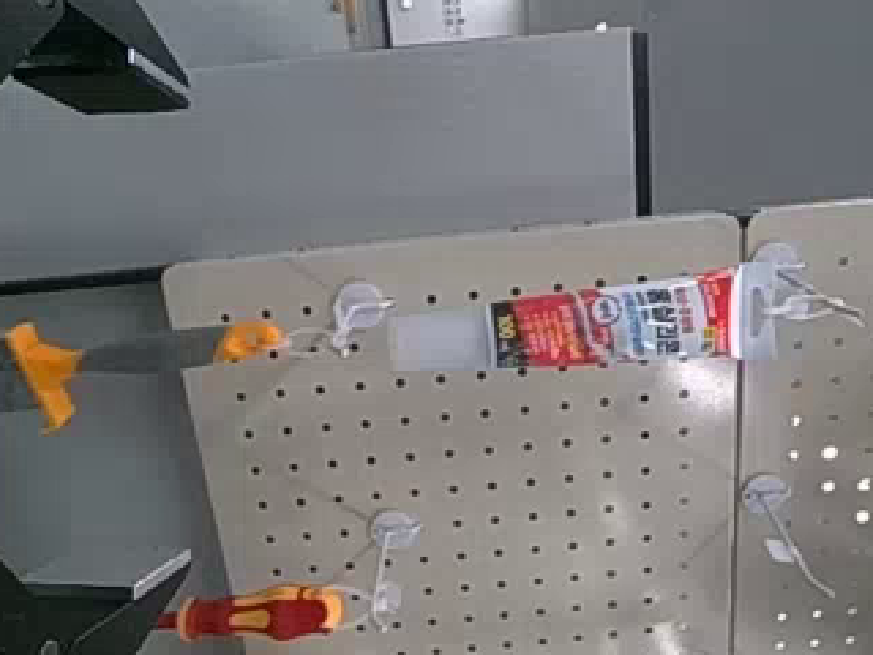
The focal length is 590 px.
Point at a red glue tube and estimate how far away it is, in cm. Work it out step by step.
Pixel: (694, 315)
Edges: (390, 325), (764, 310)
Apparent size = sqrt((764 - 390)^2 + (325 - 310)^2) = 374 px
Actual size ≈ 20.1 cm
Depth = focal length * actual size / apparent size = 590 * 20.1 / 374 = 31.7 cm
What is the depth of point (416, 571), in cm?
45.9
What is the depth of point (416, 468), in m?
0.438
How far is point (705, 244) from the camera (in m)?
0.401
